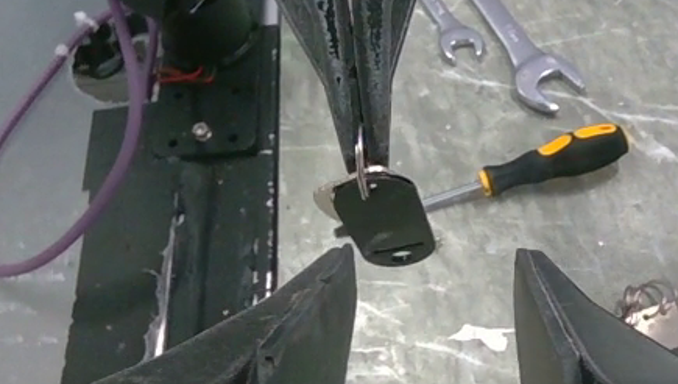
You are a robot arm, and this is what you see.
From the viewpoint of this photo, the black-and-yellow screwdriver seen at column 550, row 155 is 42.0 cm away.
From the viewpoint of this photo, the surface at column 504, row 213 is 43.2 cm away.
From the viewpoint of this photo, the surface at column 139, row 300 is 43.4 cm away.
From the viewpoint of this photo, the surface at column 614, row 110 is 45.7 cm away.
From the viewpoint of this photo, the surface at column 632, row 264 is 40.2 cm away.
